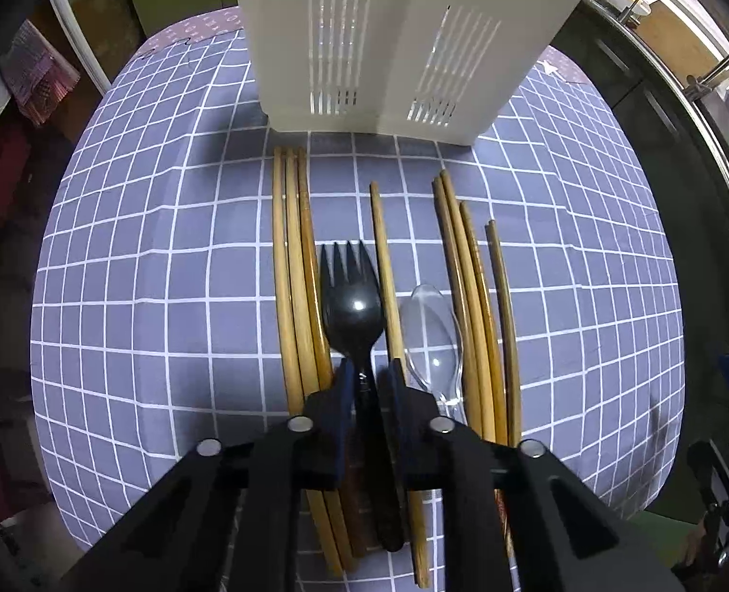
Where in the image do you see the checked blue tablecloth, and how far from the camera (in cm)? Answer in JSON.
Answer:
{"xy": [133, 279], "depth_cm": 13.1}

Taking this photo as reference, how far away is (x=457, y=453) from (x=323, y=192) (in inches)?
5.40

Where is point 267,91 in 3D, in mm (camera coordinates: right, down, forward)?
(-50, -105, 119)

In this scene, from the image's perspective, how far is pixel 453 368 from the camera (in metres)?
0.141

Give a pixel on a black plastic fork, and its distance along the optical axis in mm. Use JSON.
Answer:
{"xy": [350, 307], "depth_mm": 131}

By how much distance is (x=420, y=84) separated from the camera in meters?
0.116

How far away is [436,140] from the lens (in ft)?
0.531

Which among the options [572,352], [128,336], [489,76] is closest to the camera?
[489,76]

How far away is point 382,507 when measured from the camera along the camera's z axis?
121 millimetres

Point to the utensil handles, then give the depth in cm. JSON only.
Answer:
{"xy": [389, 529], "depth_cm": 11.8}

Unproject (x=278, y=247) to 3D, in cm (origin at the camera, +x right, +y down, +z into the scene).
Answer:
(-4.3, -2.4, 14.2)

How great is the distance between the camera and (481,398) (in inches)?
5.42

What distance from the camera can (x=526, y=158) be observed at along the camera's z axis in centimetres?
17.4

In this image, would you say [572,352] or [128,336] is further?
[572,352]

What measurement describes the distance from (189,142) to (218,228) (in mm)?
76

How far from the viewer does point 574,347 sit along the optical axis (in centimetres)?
15.1

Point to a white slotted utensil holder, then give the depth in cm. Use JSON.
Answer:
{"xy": [390, 55], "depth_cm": 9.8}

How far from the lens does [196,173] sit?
0.481 ft

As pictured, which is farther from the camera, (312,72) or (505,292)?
(505,292)

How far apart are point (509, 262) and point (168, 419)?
0.208 metres

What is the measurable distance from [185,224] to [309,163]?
79mm

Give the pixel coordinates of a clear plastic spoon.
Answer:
(431, 331)
